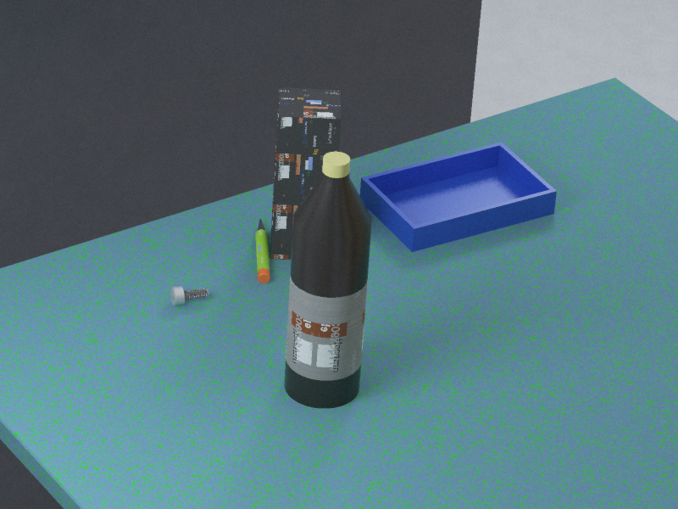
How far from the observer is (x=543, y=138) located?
12.344 feet

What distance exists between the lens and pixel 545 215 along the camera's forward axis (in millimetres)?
3599

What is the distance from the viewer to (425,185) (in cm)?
364.1

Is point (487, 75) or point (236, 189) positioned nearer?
point (236, 189)

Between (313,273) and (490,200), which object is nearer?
(313,273)

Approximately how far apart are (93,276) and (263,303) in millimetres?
213

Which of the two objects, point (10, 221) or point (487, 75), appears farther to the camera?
point (487, 75)

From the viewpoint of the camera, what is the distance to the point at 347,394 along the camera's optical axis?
3.23 m

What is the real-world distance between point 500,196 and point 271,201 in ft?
0.98

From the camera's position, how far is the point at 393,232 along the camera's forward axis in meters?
3.54

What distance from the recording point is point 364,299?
125.12 inches

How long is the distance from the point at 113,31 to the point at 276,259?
481mm

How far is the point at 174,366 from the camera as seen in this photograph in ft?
10.77

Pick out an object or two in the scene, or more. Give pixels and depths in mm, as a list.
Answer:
- bottle (328,290): 3138 mm
- tray (457,196): 3623 mm

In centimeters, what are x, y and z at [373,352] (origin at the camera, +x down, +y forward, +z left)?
(11.6, 332.7, -4.1)

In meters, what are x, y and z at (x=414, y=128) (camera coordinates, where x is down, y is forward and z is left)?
(-0.189, 4.205, -0.113)

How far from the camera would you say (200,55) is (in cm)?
388.8

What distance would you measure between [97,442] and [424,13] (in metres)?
1.17
